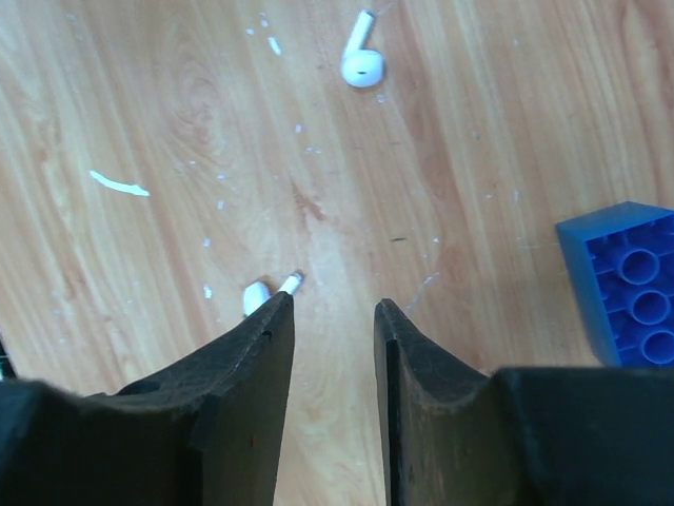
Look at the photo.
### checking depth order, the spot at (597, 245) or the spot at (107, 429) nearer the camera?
The spot at (107, 429), by the look of it.

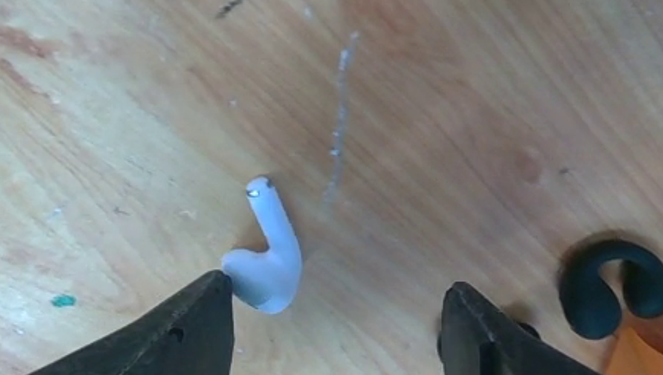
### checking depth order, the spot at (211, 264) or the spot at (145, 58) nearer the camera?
The spot at (145, 58), by the look of it.

